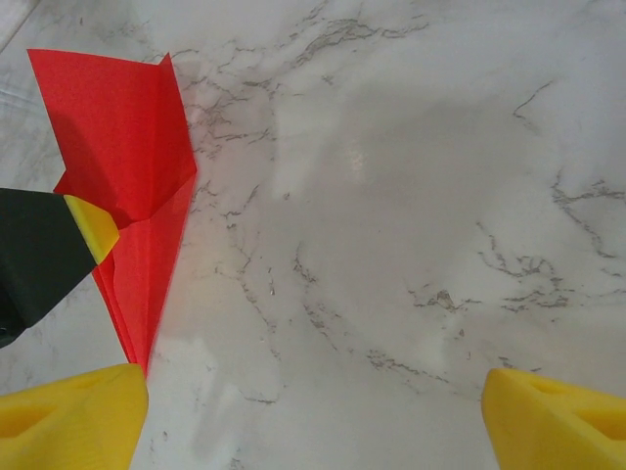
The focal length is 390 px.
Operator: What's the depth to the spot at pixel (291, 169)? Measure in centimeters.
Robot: Its depth is about 17.9 cm.
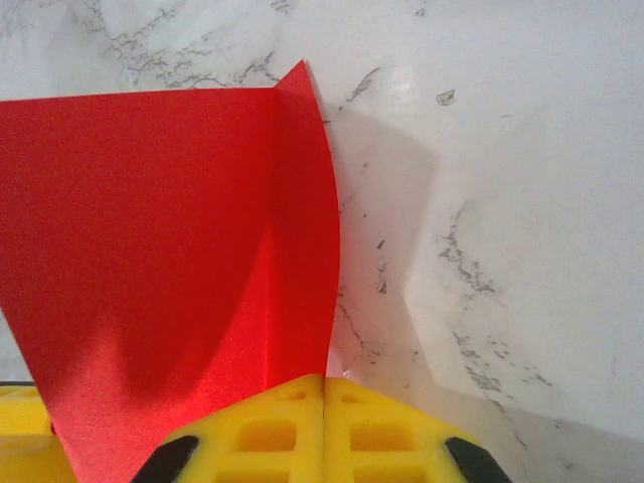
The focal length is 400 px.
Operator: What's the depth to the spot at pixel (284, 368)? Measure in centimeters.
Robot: Its depth is about 10.8 cm.
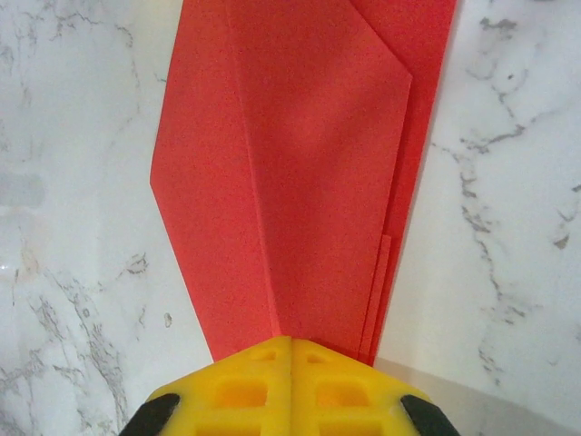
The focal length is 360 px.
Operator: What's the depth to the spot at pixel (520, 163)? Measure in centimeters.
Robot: Its depth is about 7.0 cm.
